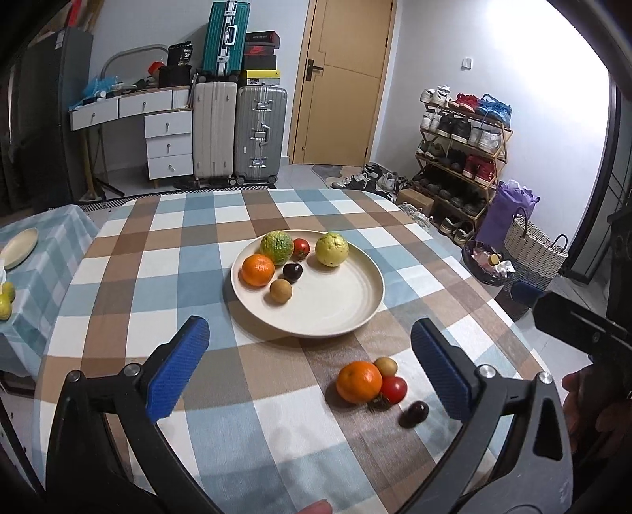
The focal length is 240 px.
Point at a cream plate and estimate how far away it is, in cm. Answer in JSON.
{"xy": [336, 312], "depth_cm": 29.1}
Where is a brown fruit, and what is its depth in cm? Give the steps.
Position in the image: (281, 290)
Endpoints: (281, 278), (281, 304)
Apparent size = 304 - 278 = 26 px
True size ≈ 3.0 cm
Depth = focal length * true size / apparent size = 240 * 3.0 / 26 = 27.7 cm
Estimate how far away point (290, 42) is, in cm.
157.7
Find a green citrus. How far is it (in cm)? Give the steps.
Position in the image: (277, 242)
Endpoints: (265, 235), (290, 257)
Apparent size = sqrt((290 - 265)^2 + (257 - 235)^2) = 33 px
True size ≈ 4.6 cm
Depth = focal length * true size / apparent size = 240 * 4.6 / 33 = 33.5 cm
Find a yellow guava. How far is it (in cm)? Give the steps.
Position in the image: (332, 249)
Endpoints: (318, 262), (343, 238)
Apparent size = sqrt((343 - 318)^2 + (262 - 238)^2) = 35 px
True size ≈ 4.9 cm
Depth = focal length * true size / apparent size = 240 * 4.9 / 35 = 33.6 cm
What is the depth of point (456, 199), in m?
1.433
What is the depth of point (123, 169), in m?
1.632
